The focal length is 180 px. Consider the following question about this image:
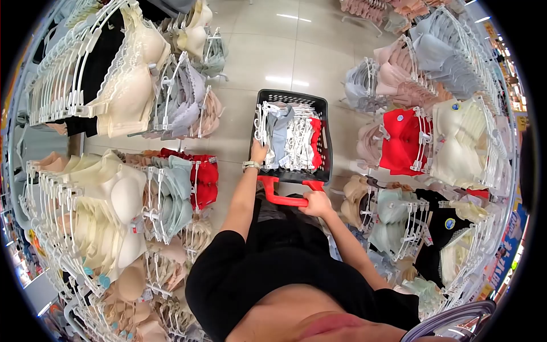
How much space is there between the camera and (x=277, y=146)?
0.85 meters

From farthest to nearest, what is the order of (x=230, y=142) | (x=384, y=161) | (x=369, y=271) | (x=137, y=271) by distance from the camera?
(x=230, y=142) > (x=384, y=161) > (x=137, y=271) > (x=369, y=271)

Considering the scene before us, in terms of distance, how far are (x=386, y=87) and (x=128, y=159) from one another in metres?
1.27

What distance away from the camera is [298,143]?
2.916 ft

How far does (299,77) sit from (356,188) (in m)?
1.01

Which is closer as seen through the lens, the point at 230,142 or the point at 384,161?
the point at 384,161

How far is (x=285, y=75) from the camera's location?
51.54 inches

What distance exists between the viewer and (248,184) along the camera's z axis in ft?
1.75

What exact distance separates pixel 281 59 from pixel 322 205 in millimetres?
1304

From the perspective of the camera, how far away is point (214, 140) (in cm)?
133.3

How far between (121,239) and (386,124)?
108.7 cm

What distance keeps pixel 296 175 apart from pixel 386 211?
0.49 meters

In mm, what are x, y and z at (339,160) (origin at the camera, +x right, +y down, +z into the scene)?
(634, -78, 1411)

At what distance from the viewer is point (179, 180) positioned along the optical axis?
574 millimetres

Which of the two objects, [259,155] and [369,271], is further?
[259,155]

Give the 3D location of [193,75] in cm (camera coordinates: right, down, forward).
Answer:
(-25.8, -33.4, 52.1)

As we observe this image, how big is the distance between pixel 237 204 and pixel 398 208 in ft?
2.20

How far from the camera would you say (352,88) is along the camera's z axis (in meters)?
0.90

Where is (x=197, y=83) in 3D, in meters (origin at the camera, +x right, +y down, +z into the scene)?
(-0.247, -0.312, 0.549)

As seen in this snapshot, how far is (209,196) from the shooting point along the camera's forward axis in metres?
0.94

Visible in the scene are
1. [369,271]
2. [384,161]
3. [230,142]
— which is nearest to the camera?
[369,271]

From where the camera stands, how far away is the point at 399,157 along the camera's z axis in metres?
0.59
